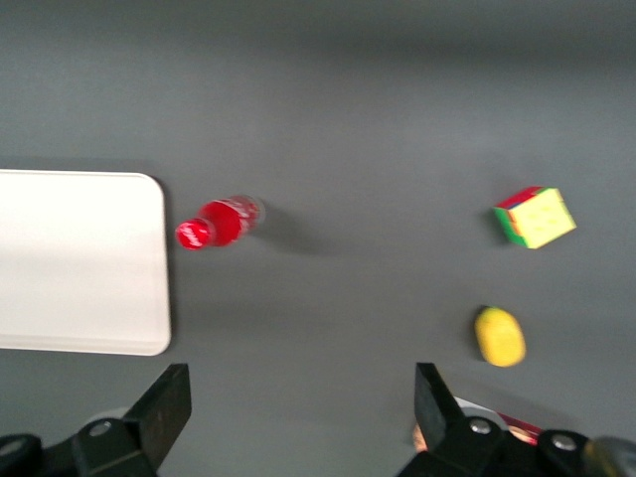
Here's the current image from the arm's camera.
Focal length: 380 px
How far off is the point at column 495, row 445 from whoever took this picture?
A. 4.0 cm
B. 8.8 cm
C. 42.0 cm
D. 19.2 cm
B

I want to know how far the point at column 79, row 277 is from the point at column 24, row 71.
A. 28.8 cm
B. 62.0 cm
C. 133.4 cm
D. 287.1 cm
A

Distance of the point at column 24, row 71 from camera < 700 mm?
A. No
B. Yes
B

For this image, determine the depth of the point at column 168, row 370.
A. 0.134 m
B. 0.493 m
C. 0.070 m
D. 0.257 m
A

